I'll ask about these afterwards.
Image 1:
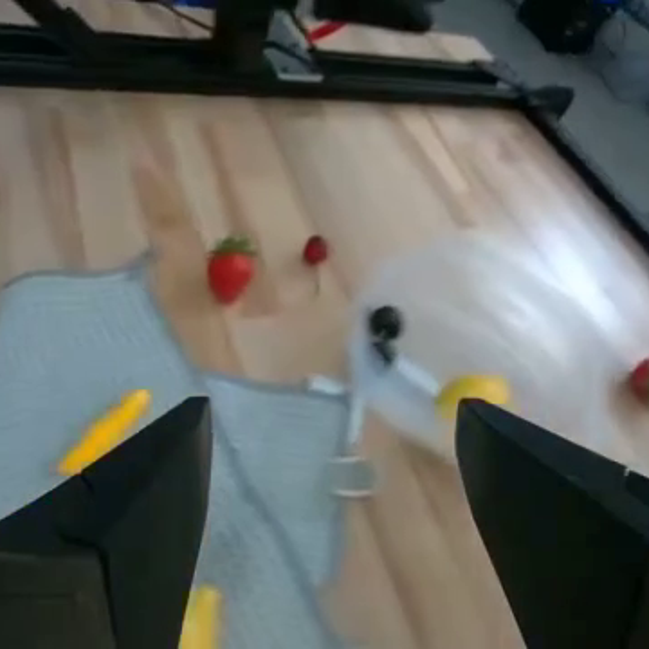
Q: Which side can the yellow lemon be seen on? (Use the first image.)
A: Right
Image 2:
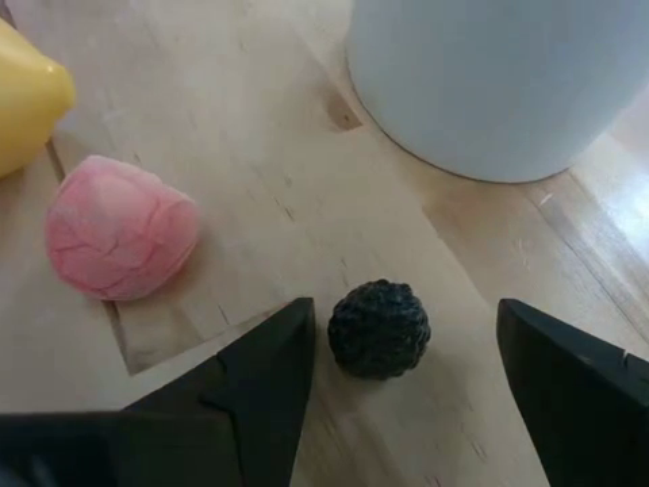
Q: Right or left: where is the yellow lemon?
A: Left
